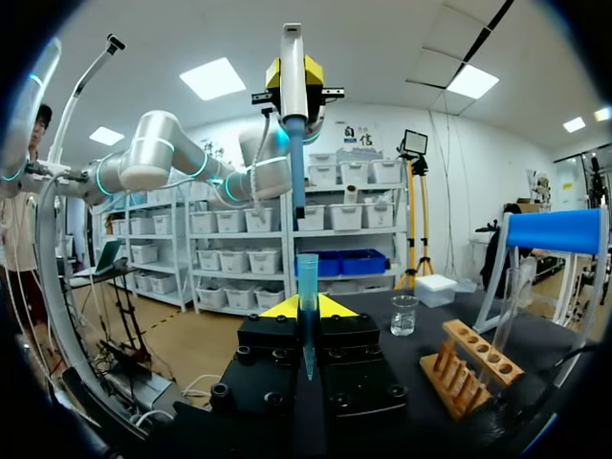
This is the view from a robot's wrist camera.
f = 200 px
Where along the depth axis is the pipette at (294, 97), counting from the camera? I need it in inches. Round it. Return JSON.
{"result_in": 6}
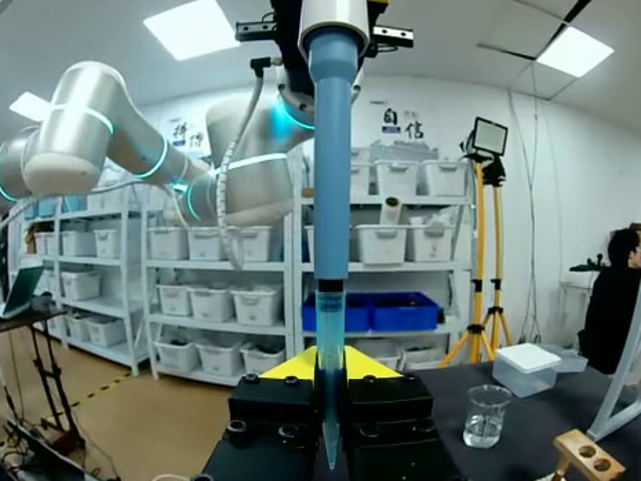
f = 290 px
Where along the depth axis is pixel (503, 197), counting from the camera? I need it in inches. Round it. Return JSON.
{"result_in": 85}
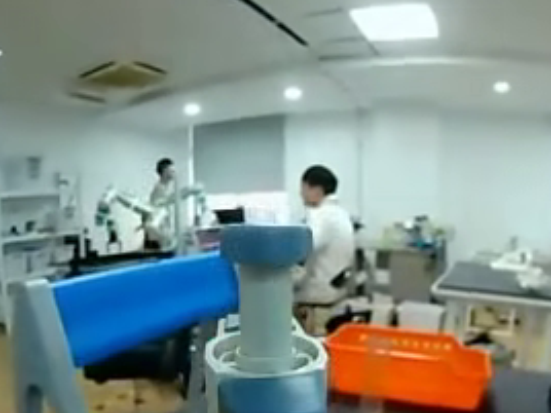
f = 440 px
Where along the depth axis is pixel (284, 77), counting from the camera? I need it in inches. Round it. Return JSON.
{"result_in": 178}
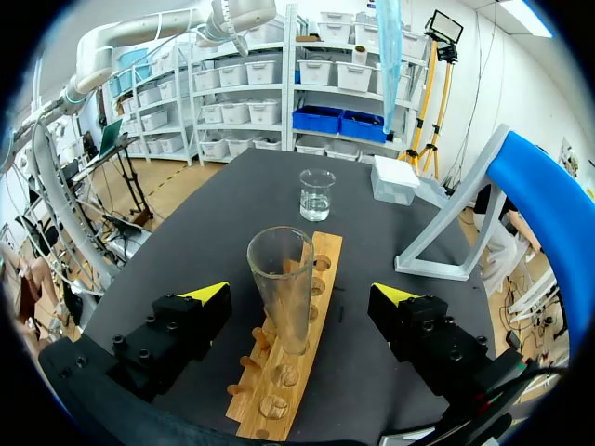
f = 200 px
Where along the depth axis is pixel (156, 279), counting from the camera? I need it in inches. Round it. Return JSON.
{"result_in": 10}
